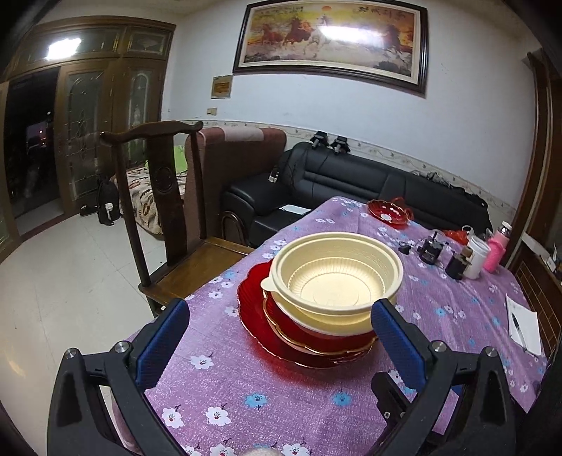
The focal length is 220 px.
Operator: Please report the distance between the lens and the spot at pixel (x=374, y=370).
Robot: It's 23.6 cm away.
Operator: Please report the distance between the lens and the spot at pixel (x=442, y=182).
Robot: It's 136.7 cm away.
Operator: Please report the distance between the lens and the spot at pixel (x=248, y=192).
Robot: It's 141.3 cm away.
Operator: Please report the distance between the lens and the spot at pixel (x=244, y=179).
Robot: It's 155.9 cm away.
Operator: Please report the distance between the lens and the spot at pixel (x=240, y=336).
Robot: It's 26.3 cm away.
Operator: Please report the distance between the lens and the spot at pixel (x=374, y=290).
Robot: It's 23.6 cm away.
